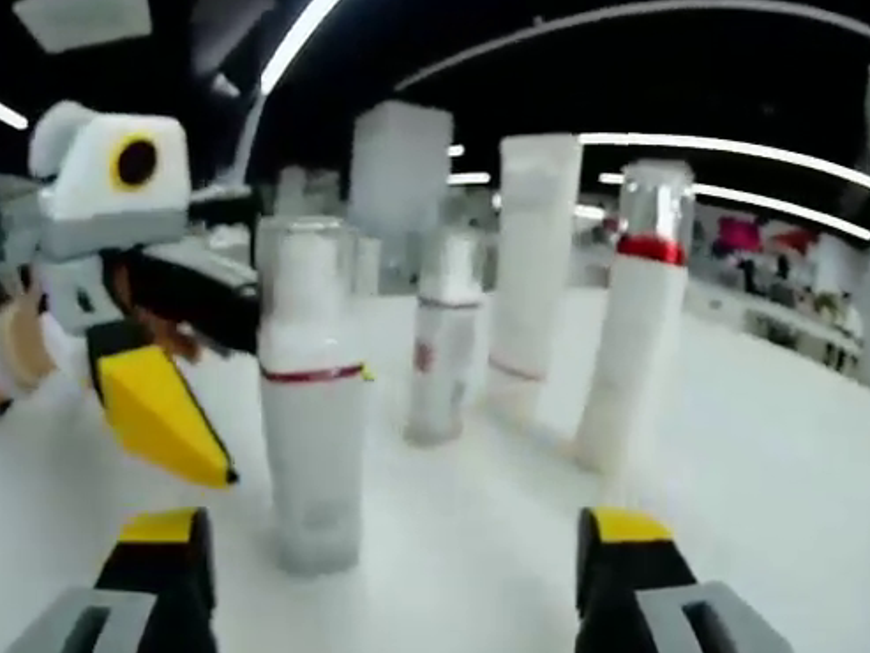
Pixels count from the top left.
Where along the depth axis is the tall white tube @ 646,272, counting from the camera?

About 14.9cm.

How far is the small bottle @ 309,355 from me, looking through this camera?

The depth is 9.9cm.

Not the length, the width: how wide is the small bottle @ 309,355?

Looks like 3.1cm.

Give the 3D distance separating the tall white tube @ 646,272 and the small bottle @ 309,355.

It's about 15.7cm.

